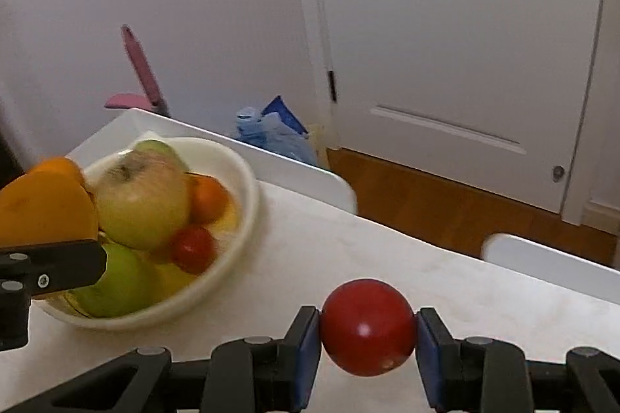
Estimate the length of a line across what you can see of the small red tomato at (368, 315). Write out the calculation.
True size ≈ 2.9 cm
Edges: (368, 279), (368, 377)
Apparent size = 377 - 279 = 98 px
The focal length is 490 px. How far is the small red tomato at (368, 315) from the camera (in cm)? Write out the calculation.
Depth = focal length · true size / apparent size = 490 · 2.9 / 98 = 14.5 cm
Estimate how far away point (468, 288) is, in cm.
31.7
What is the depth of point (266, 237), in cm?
36.8
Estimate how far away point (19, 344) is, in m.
0.114
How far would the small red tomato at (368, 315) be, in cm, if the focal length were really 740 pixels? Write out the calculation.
Depth = focal length · true size / apparent size = 740 · 2.9 / 98 = 21.9 cm
